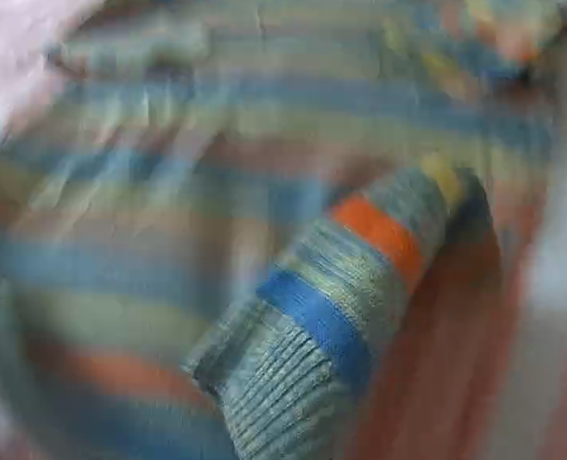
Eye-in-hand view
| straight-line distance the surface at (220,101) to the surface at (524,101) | 18.3 cm. |
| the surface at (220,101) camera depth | 29.5 cm. |
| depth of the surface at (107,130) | 30.4 cm. |
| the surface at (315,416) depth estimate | 9.3 cm. |
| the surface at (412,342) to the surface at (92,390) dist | 13.7 cm. |
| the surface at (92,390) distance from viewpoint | 19.0 cm. |
